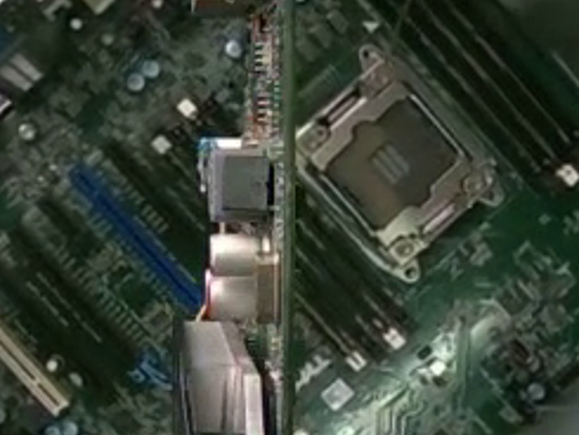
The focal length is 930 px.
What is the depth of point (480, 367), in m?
0.461
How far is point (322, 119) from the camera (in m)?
0.452
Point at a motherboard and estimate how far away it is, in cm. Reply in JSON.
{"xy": [469, 261], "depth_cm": 45.9}
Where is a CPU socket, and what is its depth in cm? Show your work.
Position in the image: (391, 154)
Opposite edges: (332, 101), (450, 223)
Apparent size = √((450 − 332)² + (223 − 101)²) = 170 px
Physical size ≈ 8.3 cm
Distance from the camera = focal length × physical size / apparent size = 930 × 8.3 / 170 = 45.4 cm
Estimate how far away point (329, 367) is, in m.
0.459
